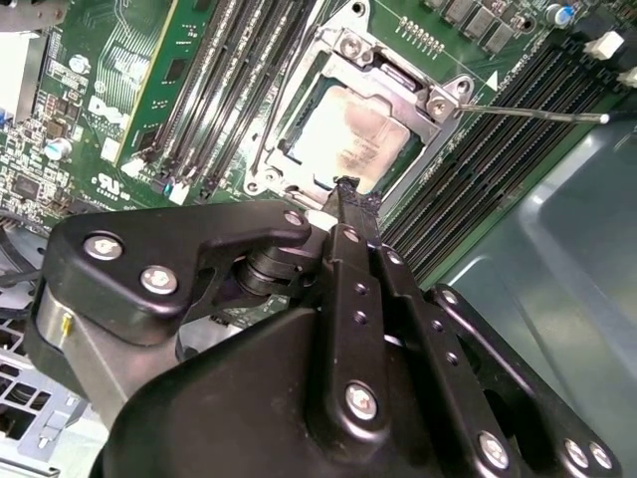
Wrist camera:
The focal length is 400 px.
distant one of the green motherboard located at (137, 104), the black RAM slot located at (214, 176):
black RAM slot
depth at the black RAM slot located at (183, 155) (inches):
7.5
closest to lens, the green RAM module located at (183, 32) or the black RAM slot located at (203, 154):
green RAM module
